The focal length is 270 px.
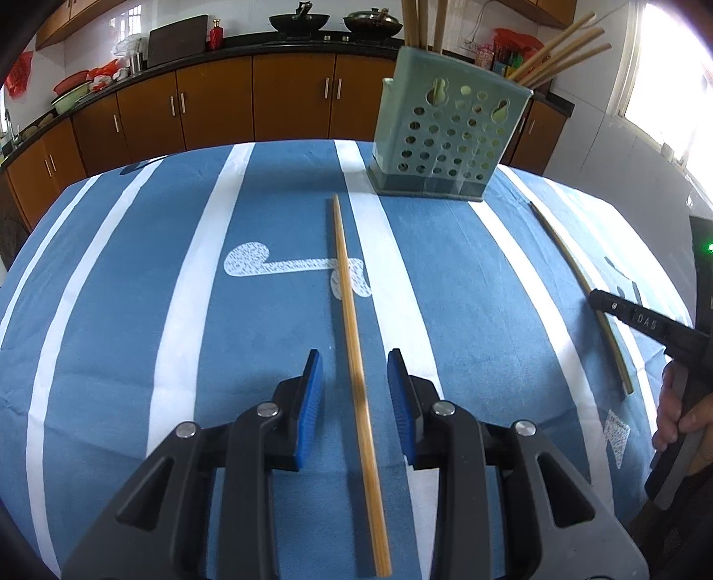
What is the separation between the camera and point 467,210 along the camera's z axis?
0.266m

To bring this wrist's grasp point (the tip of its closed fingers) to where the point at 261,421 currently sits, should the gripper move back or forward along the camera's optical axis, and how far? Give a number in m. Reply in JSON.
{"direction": "back", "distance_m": 0.061}

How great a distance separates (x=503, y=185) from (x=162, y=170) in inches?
18.19

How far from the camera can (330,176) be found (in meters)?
0.270

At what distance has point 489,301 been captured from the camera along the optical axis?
0.615ft

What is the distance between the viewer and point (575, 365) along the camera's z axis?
6.23 inches

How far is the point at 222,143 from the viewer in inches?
45.33

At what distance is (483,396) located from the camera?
140mm

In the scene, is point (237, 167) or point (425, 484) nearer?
point (425, 484)

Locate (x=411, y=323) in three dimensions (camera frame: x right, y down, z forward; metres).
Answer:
(0.035, 0.020, 0.167)

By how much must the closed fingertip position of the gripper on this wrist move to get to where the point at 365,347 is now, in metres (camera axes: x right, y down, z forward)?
(0.006, -0.003, 0.023)

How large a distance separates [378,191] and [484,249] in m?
0.115

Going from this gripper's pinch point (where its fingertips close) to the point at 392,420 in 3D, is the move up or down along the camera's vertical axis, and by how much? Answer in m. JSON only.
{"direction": "down", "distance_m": 0.031}

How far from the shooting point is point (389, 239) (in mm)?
215

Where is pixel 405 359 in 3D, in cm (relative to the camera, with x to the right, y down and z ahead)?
(2.9, 3.9, 15.1)

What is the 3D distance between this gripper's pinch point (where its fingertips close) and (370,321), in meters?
0.039

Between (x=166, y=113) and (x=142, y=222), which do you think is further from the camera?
(x=166, y=113)

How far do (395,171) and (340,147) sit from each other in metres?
0.122

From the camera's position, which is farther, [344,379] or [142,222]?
[142,222]

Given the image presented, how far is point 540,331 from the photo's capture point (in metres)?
0.175

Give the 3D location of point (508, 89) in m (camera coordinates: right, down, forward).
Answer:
(0.137, -0.181, 0.166)

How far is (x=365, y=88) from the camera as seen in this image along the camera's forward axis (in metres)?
1.073

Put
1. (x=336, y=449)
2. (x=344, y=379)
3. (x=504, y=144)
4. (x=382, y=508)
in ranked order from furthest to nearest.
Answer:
(x=504, y=144) > (x=344, y=379) > (x=336, y=449) > (x=382, y=508)

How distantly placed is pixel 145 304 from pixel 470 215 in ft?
0.982

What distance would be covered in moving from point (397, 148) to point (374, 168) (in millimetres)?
47

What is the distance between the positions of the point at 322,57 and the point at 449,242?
49.50 inches

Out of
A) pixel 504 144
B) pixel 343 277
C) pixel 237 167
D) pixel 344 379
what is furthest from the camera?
pixel 237 167
